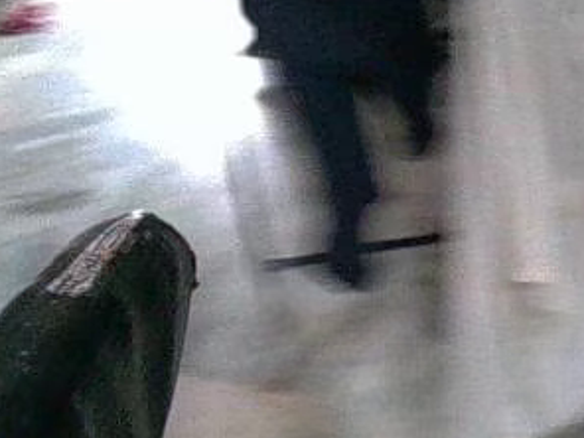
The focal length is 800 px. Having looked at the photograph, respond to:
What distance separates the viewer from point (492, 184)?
685 millimetres

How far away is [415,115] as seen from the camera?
869 millimetres

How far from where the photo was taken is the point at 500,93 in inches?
25.55

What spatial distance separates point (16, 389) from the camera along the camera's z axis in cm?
6.6

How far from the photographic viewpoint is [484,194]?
694 mm

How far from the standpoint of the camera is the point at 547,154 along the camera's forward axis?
0.684m

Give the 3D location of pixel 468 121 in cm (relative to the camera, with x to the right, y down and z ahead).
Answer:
(15.3, -8.3, 67.9)

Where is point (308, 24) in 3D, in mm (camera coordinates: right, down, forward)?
(20, -198, 831)

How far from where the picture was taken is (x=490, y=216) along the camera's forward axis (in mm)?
701

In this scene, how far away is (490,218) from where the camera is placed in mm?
702

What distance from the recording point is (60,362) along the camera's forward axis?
0.069 meters

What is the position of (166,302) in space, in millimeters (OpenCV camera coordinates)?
(-13, 9, 90)
